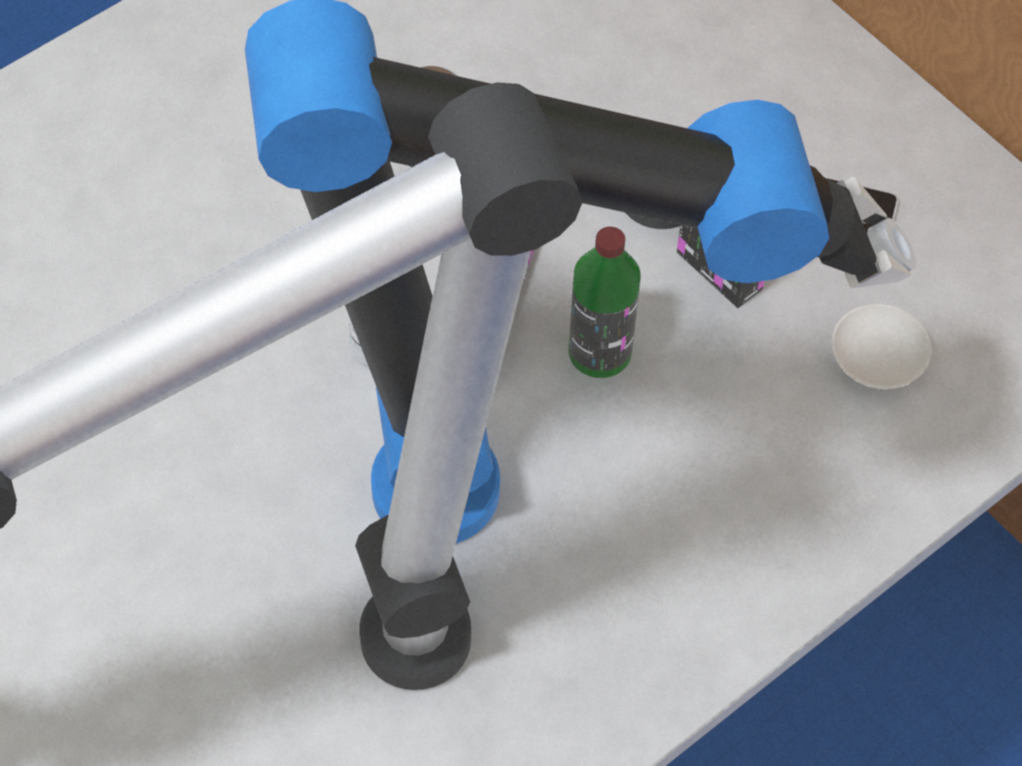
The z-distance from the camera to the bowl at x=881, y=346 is 2.32 m.
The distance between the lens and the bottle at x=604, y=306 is 2.18 m.
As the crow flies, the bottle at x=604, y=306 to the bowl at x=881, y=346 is 0.34 m.
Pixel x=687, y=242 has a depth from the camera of 2.35 m.
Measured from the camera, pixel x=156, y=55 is 2.53 m away.
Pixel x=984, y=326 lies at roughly 2.34 m from the camera.
